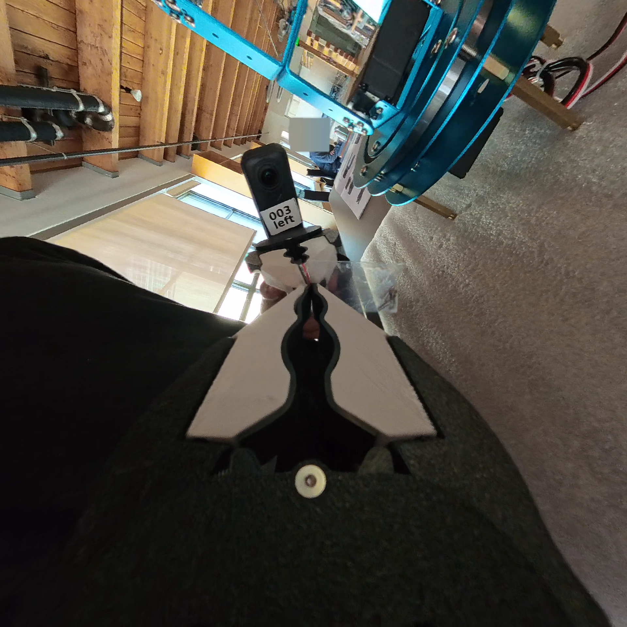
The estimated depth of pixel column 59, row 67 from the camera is 2.418 metres.
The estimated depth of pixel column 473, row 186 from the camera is 0.177 metres.
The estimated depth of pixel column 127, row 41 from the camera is 3.067 metres.
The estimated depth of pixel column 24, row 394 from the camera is 0.169 metres.
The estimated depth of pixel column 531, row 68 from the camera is 0.150 metres.
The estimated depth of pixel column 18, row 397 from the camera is 0.167 metres.
